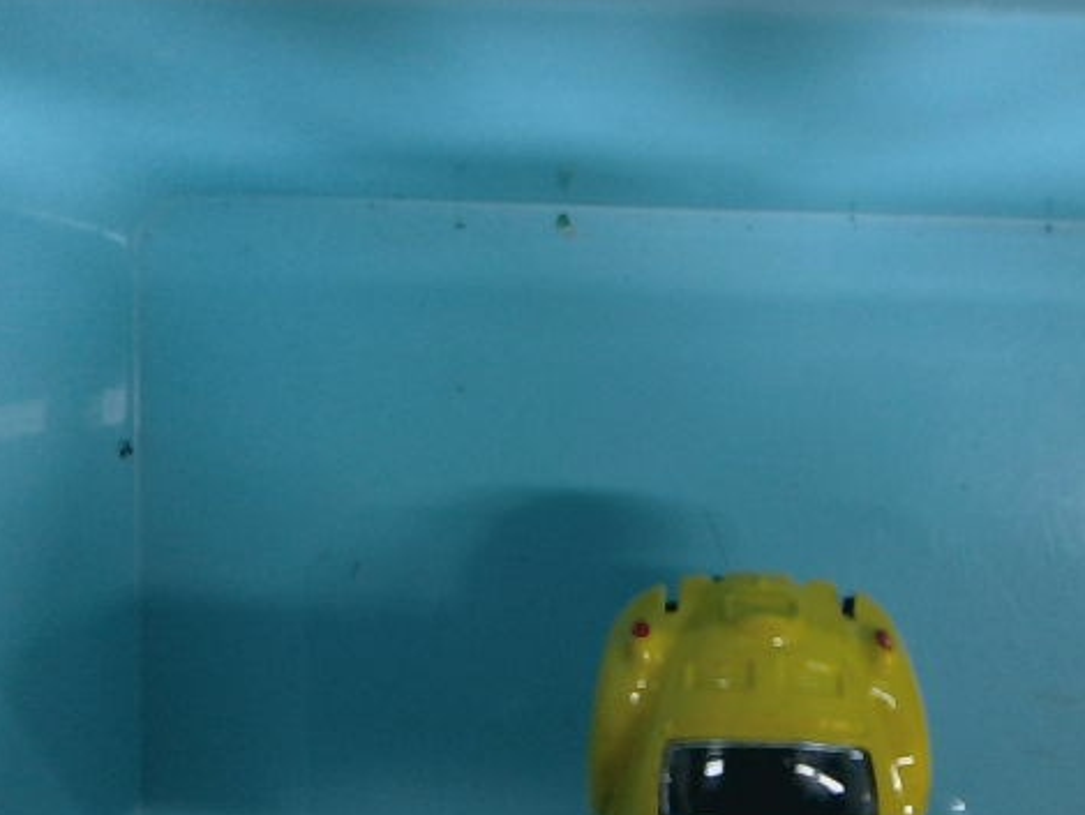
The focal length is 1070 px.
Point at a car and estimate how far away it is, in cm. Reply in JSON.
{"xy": [760, 767], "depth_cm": 12.0}
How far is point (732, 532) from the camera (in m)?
0.194
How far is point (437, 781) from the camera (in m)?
0.198
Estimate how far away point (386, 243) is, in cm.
19.2
